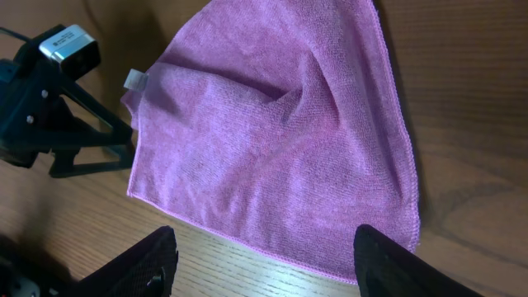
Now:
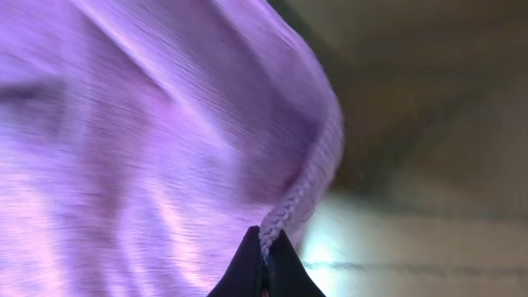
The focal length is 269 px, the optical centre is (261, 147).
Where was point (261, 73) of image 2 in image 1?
[390, 129]
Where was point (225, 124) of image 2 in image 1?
[358, 148]
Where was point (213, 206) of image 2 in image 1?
[328, 192]
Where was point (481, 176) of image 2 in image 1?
[501, 231]
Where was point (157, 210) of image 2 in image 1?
[290, 182]
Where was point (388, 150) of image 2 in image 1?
[449, 197]
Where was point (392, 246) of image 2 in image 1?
[432, 253]
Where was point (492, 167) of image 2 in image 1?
[510, 227]
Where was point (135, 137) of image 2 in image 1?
[296, 135]
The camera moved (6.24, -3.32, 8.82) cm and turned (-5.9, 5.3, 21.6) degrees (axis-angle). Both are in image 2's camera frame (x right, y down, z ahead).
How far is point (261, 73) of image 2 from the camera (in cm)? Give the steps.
In image 1: (390, 129)
Lens distortion: small
With the camera's turn undone = (390, 129) rotated by (5.9, -5.3, -21.6) degrees = (343, 62)
Parallax in x = 343 − 261 = 82 px
Pixels from centre = 343 − 261 = 82 px
Depth = (focal length × move right − pixels from centre × move ahead) / parallax = (269 × 6.24 − 82 × 8.82) / 82 = (1678.56 − 723.24) / 82 = 955.32 / 82 = 11.7 cm
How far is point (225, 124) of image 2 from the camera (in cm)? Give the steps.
In image 1: (358, 148)
Lens distortion: small
With the camera's turn undone = (358, 148) rotated by (5.9, -5.3, -21.6) degrees = (321, 90)
Parallax in x = 321 − 225 = 96 px
Pixels from centre = 321 − 261 = 60 px
Depth = (focal length × move right − pixels from centre × move ahead) / parallax = (269 × 6.24 − 60 × 8.82) / 96 = (1678.56 − 529.2) / 96 = 1149.36 / 96 = 12.0 cm
